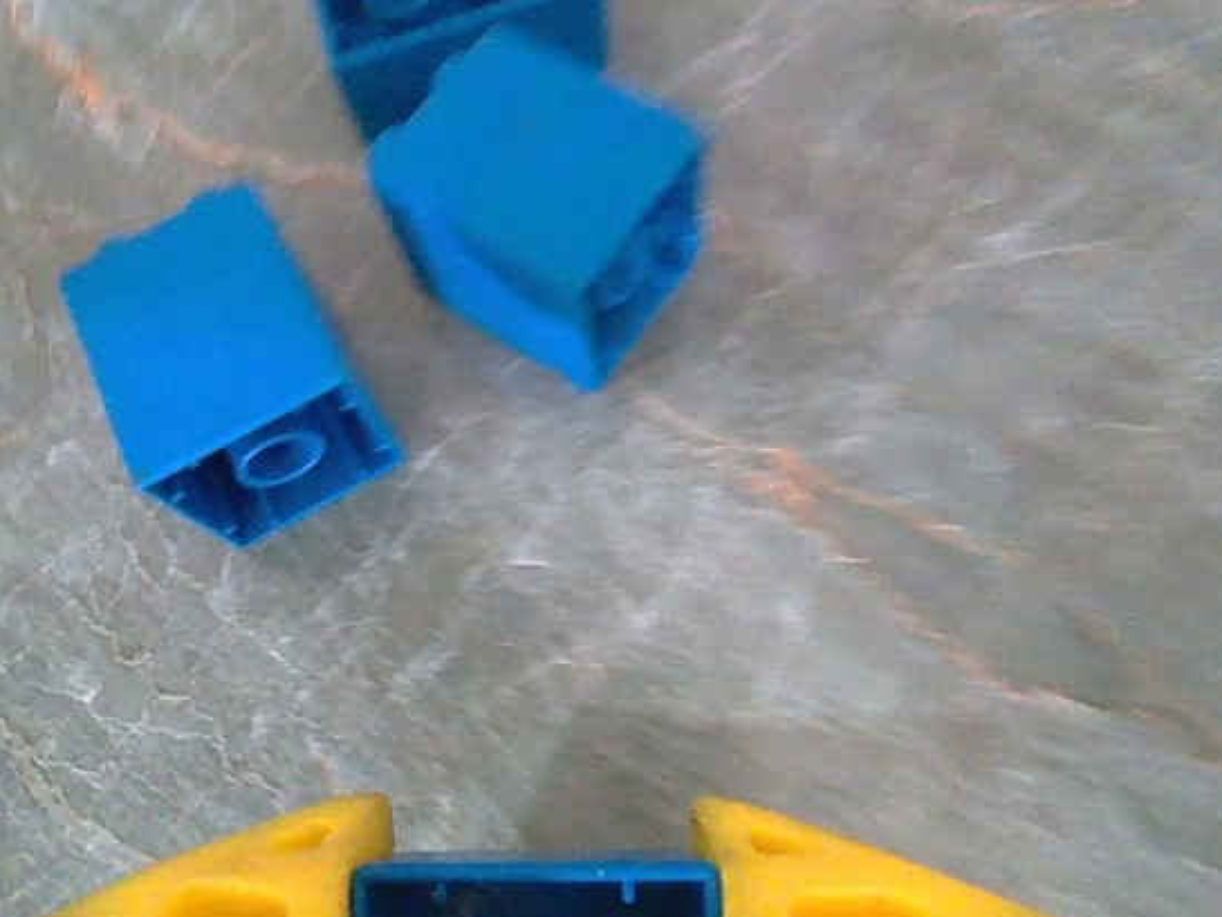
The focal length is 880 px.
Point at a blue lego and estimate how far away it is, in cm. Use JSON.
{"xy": [245, 420], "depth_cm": 11.6}
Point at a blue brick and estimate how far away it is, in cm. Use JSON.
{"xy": [389, 32], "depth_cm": 14.9}
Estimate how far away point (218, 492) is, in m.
0.134
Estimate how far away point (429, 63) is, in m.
0.148
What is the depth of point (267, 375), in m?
0.117
